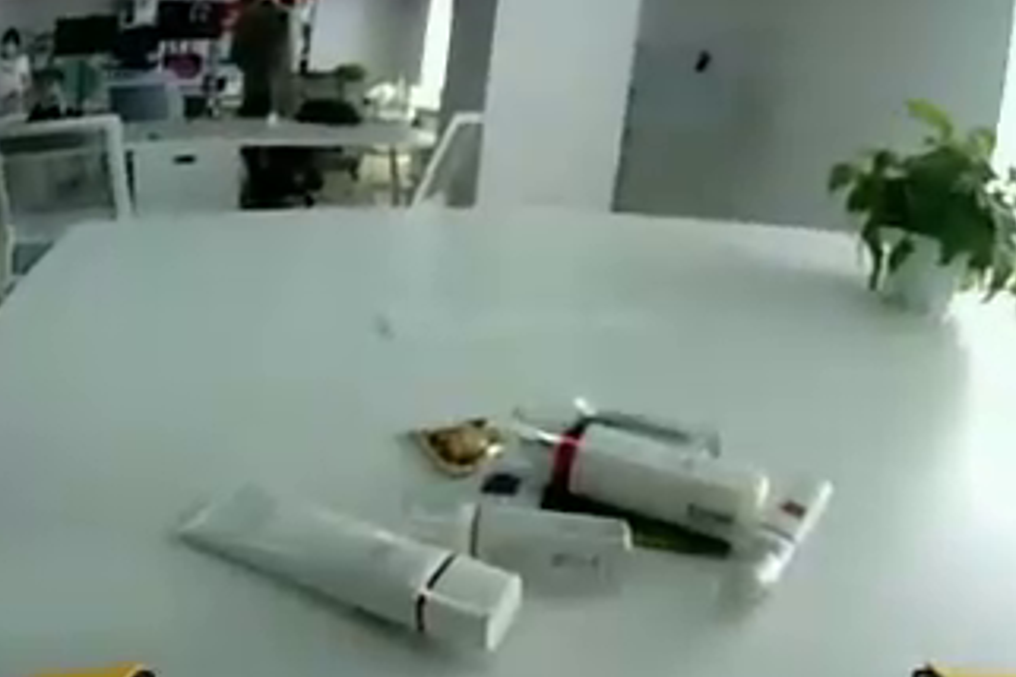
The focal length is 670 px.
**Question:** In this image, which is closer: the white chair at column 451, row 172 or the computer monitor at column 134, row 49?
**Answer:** the white chair

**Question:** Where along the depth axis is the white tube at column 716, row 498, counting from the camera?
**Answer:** 381mm

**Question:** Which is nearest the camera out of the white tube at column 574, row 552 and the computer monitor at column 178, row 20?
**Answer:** the white tube

